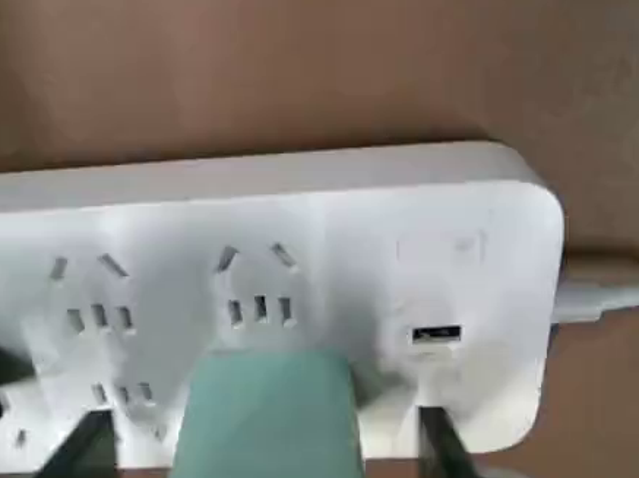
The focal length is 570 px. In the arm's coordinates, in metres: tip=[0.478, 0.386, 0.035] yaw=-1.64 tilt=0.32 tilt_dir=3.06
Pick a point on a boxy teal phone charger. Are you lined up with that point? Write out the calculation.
Boxy teal phone charger: at (263, 458)
Where the gripper would land: (277, 350)
Offset right in the image ≈ 0.001 m
Offset up in the image ≈ 0.021 m (measured in the arm's xy plane; from this camera angle, the point appears below the landing spot)
Image right, in the arm's axes = (cos(yaw), sin(yaw)) = (cos(-1.64), sin(-1.64)) = (-0.069, -0.998)
Image up, in the arm's axes = (-sin(yaw), cos(yaw)) = (0.998, -0.069)
Move = offset right × image right + offset up × image up = 0.001 × (-0.069, -0.998) + 0.021 × (0.998, -0.069) = (0.021, -0.002) m
Goal = tip + move = (0.478, 0.386) + (0.021, -0.002) = (0.499, 0.384) m
Length of the move = √(0.021² + (-0.002)²) = 0.021 m
Lined up (within 0.02 m)? 0.021 ≥ 0.02, so no
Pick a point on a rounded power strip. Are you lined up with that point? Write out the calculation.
Rounded power strip: at (198, 290)
Where the gripper would land: (277, 350)
Offset right in the image ≈ -0.017 m
Offset up in the image ≈ 0.041 m
Image right, in the arm's axes = (cos(yaw), sin(yaw)) = (cos(-1.64), sin(-1.64)) = (-0.069, -0.998)
Image up, in the arm's axes = (-sin(yaw), cos(yaw)) = (0.998, -0.069)
Move = offset right × image right + offset up × image up = -0.017 × (-0.069, -0.998) + 0.041 × (0.998, -0.069) = (0.042, 0.014) m
Goal = tip + move = (0.478, 0.386) + (0.042, 0.014) = (0.520, 0.400) m
Length of the move = √(0.042² + 0.014²) = 0.044 m
Lined up (within 0.02 m)? 0.044 ≥ 0.02, so no
